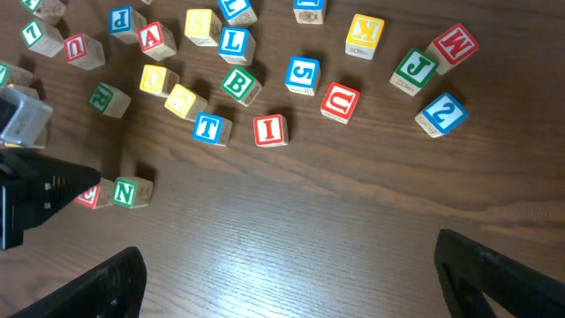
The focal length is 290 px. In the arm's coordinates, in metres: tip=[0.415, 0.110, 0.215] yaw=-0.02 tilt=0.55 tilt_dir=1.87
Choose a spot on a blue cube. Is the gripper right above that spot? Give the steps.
Blue cube: at (303, 74)
Spot straight below the gripper: (319, 207)
Gap right in the image ≈ -0.012 m
Gap up in the image ≈ 0.136 m
Image right, in the arm's axes = (cos(yaw), sin(yaw)) = (cos(-0.02), sin(-0.02)) = (1.000, -0.020)
Image up, in the arm's axes = (-sin(yaw), cos(yaw)) = (0.020, 1.000)
Move = gap right × image right + gap up × image up = -0.012 × (1.000, -0.020) + 0.136 × (0.020, 1.000) = (-0.009, 0.136) m
New position = tip + move = (0.415, 0.110) + (-0.009, 0.136) = (0.406, 0.246) m
Distance to move = √((-0.009)² + 0.136²) = 0.136 m
Lined up (within 0.02 m)? 0.136 ≥ 0.02, so no
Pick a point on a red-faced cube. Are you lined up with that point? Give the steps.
Red-faced cube: at (342, 96)
Spot straight below the gripper: (319, 207)
Gap right in the image ≈ 0.026 m
Gap up in the image ≈ 0.111 m
Image right, in the arm's axes = (cos(yaw), sin(yaw)) = (cos(-0.02), sin(-0.02)) = (1.000, -0.020)
Image up, in the arm's axes = (-sin(yaw), cos(yaw)) = (0.020, 1.000)
Move = gap right × image right + gap up × image up = 0.026 × (1.000, -0.020) + 0.111 × (0.020, 1.000) = (0.028, 0.110) m
New position = tip + move = (0.415, 0.110) + (0.028, 0.110) = (0.443, 0.220) m
Distance to move = √(0.028² + 0.110²) = 0.114 m
Lined up (within 0.02 m)? 0.114 ≥ 0.02, so no
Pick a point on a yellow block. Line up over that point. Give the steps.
Yellow block: at (365, 30)
Spot straight below the gripper: (319, 207)
Gap right in the image ≈ 0.050 m
Gap up in the image ≈ 0.175 m
Image right, in the arm's axes = (cos(yaw), sin(yaw)) = (cos(-0.02), sin(-0.02)) = (1.000, -0.020)
Image up, in the arm's axes = (-sin(yaw), cos(yaw)) = (0.020, 1.000)
Move = gap right × image right + gap up × image up = 0.050 × (1.000, -0.020) + 0.175 × (0.020, 1.000) = (0.054, 0.174) m
New position = tip + move = (0.415, 0.110) + (0.054, 0.174) = (0.469, 0.284) m
Distance to move = √(0.054² + 0.174²) = 0.182 m
Lined up before moving (within 0.02 m)? 0.182 ≥ 0.02, so no
